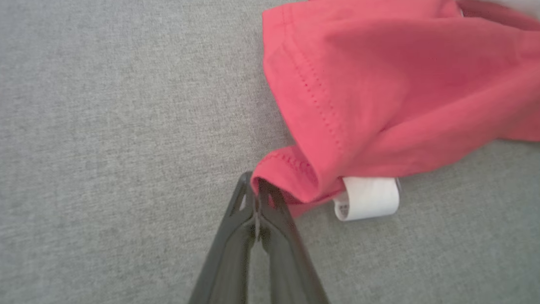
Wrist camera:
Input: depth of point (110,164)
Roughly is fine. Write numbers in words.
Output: eleven centimetres
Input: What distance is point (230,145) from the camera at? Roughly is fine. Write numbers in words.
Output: twelve centimetres
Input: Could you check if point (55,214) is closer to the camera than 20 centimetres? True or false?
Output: true
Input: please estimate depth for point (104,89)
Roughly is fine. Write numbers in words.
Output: twelve centimetres
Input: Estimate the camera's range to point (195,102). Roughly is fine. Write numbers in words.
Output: thirteen centimetres
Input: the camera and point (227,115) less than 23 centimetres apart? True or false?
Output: true
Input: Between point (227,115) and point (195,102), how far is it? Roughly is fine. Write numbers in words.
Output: two centimetres
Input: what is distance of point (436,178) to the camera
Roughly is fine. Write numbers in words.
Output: fourteen centimetres
